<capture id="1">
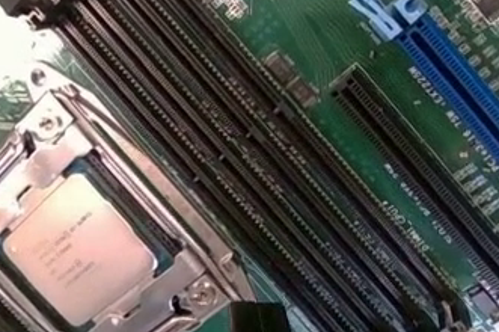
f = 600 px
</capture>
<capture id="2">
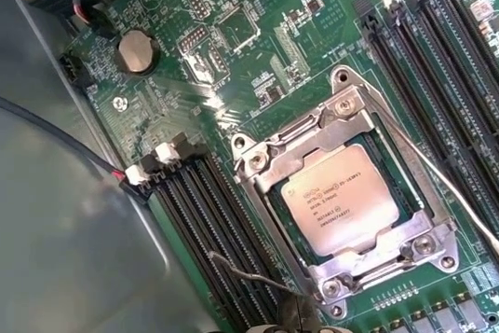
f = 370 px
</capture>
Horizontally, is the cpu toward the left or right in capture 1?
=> left
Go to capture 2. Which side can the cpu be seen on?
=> right
